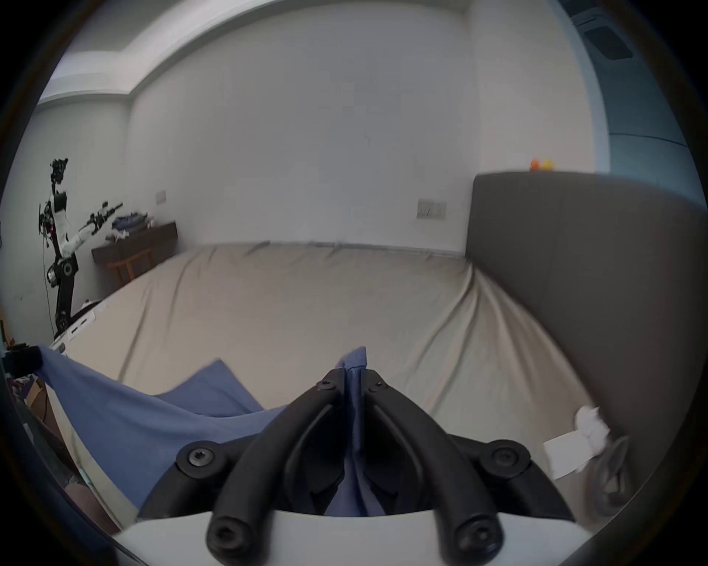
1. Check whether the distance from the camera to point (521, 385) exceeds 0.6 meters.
No
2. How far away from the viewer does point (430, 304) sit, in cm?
66.8 centimeters
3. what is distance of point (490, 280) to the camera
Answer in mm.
796 millimeters
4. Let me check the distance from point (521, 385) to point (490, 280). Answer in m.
0.568 meters
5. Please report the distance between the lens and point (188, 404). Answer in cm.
28.7 centimeters
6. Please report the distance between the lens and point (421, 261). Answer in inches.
41.0 inches
